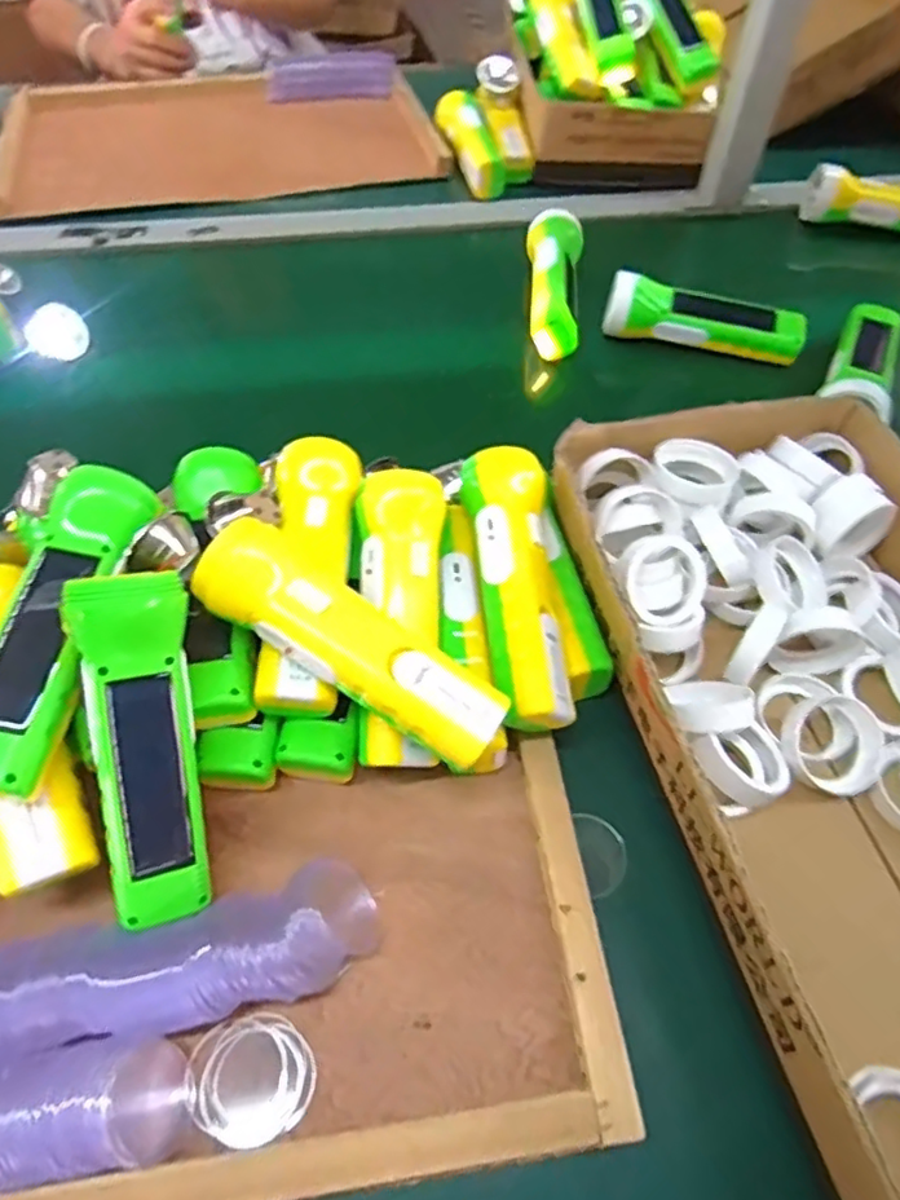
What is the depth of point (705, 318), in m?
0.63
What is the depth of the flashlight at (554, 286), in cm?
67.1
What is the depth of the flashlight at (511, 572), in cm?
42.8
